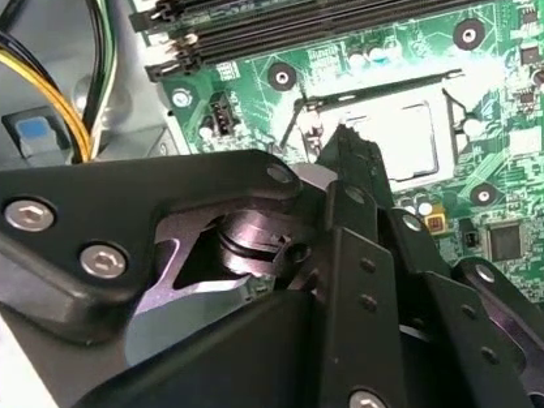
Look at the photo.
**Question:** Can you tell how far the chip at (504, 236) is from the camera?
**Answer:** Around 25cm.

